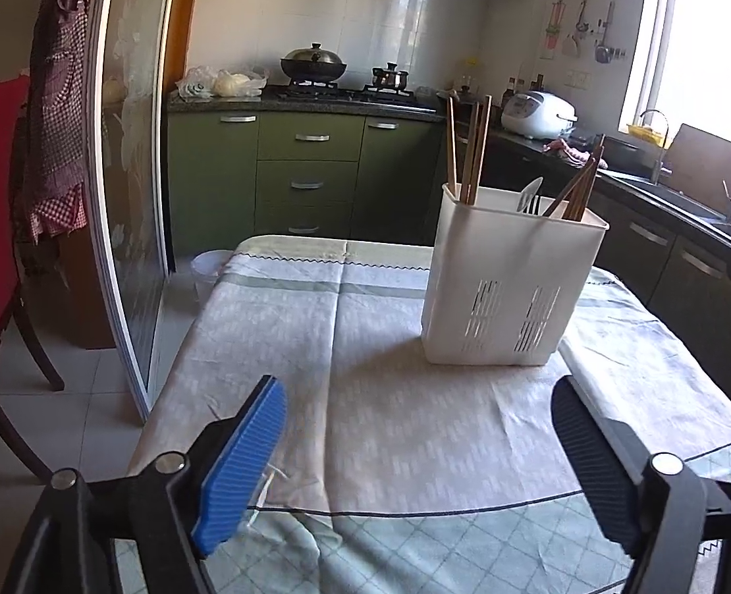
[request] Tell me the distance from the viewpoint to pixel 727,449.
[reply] ~269 millimetres
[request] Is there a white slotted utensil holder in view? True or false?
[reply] true
